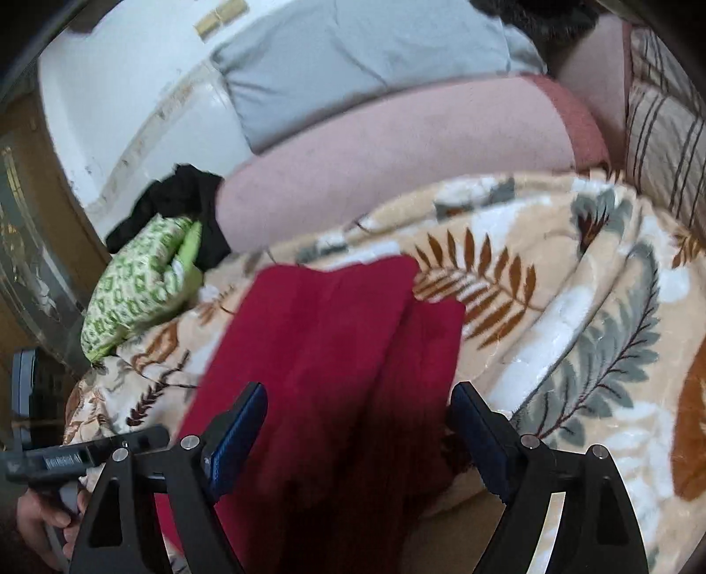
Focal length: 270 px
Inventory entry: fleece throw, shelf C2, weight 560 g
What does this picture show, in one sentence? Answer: It shows a gripper's view of a dark red cloth in front of a leaf-patterned blanket, with cushions and other fabrics behind it.
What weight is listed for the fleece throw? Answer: The listed weight is 560 g.
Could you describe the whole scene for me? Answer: A folded dark red cloth sits in front of a cream blanket with a brown and grey leaf pattern, with black gripper jaws in the foreground. Behind it are a long pink cushion with a grey pillow or cloth on top, a green-and-white patterned item and some black fabric. A hand holding a black device shows at the lower left.
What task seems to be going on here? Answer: Handling or folding a red cloth
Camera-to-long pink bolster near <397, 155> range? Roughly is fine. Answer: Around 34 cm.
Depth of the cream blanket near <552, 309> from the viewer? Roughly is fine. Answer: Around 15 cm.
